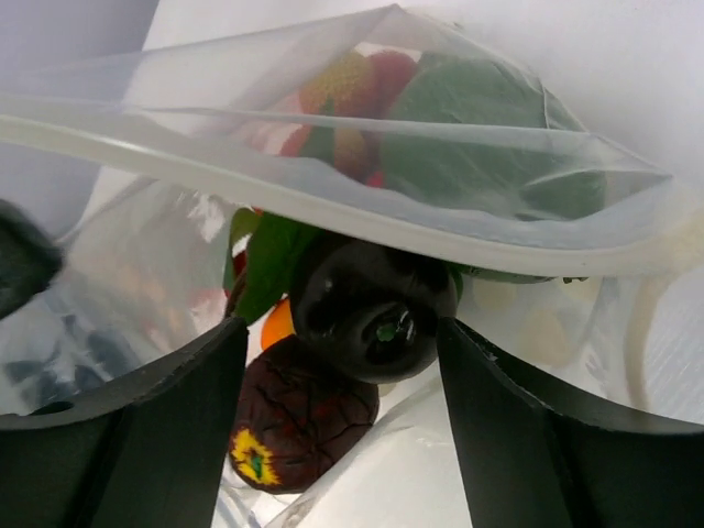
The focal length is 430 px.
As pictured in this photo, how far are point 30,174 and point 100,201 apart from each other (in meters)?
0.111

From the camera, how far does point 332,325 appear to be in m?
0.150

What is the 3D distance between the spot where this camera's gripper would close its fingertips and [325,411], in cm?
3.7

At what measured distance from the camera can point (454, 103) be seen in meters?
0.245

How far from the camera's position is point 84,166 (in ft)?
1.913

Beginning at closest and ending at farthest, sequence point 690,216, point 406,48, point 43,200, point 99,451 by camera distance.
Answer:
point 99,451 → point 690,216 → point 406,48 → point 43,200

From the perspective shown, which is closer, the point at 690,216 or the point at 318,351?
the point at 318,351

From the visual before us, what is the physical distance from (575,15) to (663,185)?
0.345ft

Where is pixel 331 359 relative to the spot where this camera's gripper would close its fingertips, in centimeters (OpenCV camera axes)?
(-0.4, 1.3, 0.5)

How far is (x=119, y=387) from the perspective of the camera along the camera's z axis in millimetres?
86

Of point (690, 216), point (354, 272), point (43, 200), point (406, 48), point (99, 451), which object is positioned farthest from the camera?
point (43, 200)

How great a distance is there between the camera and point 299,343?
173mm

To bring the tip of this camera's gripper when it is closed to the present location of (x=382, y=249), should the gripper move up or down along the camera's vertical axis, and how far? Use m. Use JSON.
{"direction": "up", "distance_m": 0.027}

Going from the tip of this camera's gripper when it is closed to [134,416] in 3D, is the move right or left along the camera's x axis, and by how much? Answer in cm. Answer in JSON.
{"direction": "left", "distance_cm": 3.3}

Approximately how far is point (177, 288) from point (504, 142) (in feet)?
1.056

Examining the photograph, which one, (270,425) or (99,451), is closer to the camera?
(99,451)

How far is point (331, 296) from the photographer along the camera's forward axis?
15.0 cm

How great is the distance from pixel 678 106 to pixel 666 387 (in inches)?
5.13

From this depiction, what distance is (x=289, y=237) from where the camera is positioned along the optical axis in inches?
6.71

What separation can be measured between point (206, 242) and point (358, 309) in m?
0.282

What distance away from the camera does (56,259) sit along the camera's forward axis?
0.064 metres

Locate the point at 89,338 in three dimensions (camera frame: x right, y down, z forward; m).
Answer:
(-0.285, 0.077, 0.464)

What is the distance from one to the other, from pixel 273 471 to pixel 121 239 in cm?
41.7

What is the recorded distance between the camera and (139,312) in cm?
44.7

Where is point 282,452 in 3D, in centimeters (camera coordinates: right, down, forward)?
(-2.5, 6.7, 15.5)

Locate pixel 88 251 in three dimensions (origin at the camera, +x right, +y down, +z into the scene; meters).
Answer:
(-0.325, -0.020, 0.528)

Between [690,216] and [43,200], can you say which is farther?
[43,200]
